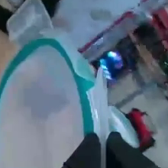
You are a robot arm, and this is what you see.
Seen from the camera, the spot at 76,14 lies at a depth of 126.1 cm.
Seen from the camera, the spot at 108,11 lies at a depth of 130.5 cm.
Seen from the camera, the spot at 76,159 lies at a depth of 7.5 cm.
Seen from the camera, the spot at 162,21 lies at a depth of 336.3 cm.
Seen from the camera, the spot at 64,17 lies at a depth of 125.8 cm.
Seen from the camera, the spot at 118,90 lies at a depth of 369.4 cm.
